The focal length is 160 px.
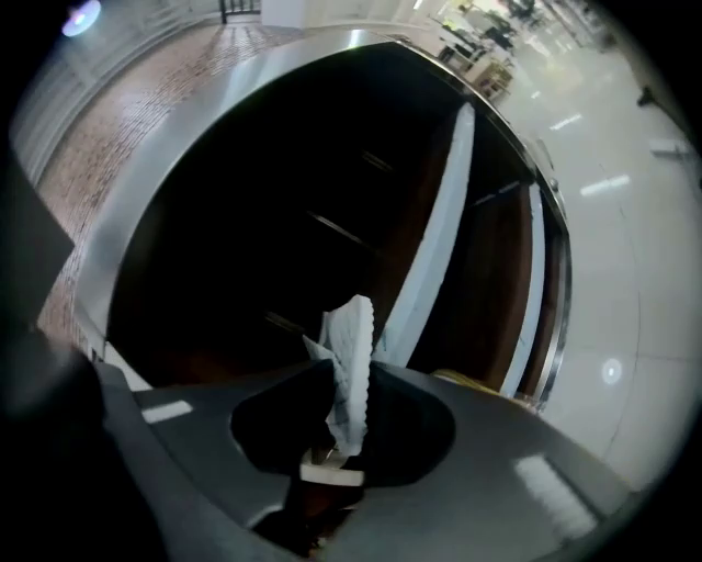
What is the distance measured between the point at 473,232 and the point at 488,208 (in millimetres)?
111

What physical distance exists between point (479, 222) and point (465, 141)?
36.3 cm

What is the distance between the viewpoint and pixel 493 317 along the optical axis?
0.314 m

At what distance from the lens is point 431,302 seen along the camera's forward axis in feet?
0.521

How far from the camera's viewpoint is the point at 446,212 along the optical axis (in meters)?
0.189

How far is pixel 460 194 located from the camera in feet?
0.632

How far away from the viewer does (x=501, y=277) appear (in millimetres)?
334

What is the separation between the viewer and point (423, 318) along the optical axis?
155mm

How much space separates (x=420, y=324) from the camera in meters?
0.154

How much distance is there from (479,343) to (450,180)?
13.80 inches

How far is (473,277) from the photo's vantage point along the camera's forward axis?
1.396 feet

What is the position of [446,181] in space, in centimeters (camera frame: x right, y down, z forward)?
(14.0, -14.3, 20.2)

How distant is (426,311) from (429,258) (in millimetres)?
60

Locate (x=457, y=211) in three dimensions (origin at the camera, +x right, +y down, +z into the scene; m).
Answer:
(0.140, -0.090, 0.187)

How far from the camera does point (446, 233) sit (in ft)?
0.595

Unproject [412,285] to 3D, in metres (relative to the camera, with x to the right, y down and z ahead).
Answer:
(0.066, 0.007, 0.169)
